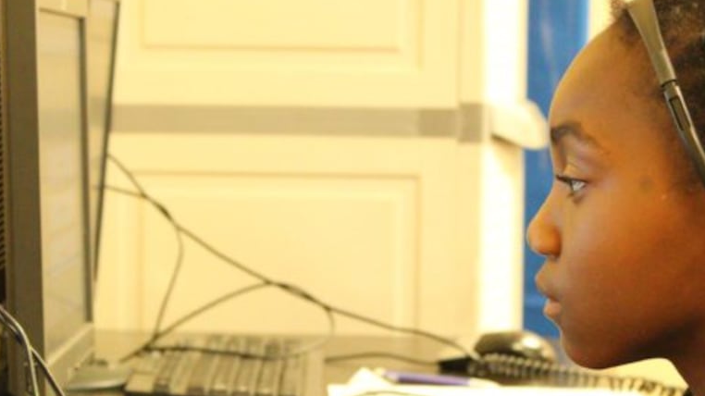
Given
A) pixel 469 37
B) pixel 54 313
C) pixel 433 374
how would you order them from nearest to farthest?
1. pixel 54 313
2. pixel 433 374
3. pixel 469 37

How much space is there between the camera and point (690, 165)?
89cm

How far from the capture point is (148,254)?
2685mm

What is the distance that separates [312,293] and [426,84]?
1.27 feet

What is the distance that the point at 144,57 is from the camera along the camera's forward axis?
2651 mm

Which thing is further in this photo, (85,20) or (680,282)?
(85,20)

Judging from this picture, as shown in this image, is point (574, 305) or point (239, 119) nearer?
point (574, 305)

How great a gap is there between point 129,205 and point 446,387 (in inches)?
38.6

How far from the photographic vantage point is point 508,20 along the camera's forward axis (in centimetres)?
288

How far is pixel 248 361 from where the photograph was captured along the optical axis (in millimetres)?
1899

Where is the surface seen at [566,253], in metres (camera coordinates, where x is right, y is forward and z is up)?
(0.12, 0.94, -0.03)

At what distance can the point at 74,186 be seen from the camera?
1524mm

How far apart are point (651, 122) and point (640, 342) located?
127mm

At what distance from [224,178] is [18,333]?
1.53 m

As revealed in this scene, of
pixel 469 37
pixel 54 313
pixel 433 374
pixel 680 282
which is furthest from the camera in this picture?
pixel 469 37

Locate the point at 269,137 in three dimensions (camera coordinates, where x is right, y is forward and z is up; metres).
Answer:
(-0.13, 2.65, 0.10)

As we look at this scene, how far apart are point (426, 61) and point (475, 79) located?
0.08 m

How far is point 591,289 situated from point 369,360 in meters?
1.16

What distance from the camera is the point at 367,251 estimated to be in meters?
2.67

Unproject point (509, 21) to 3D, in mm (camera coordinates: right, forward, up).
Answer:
(278, 2893, 312)

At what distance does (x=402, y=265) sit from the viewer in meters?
2.67

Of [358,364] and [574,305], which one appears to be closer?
[574,305]

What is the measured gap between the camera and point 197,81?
8.68ft
